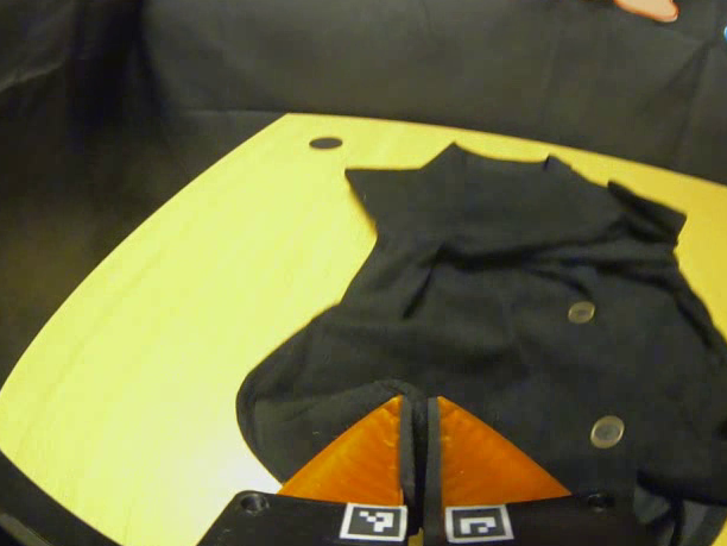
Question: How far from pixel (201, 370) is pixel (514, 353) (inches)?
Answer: 8.4 inches

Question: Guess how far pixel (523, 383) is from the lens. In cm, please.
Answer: 21.0 centimetres

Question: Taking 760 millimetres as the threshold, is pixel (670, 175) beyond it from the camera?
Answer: no

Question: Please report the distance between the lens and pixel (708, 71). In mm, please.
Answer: 389 millimetres

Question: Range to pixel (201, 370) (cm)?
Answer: 24.0 centimetres

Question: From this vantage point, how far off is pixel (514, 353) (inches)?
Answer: 8.9 inches

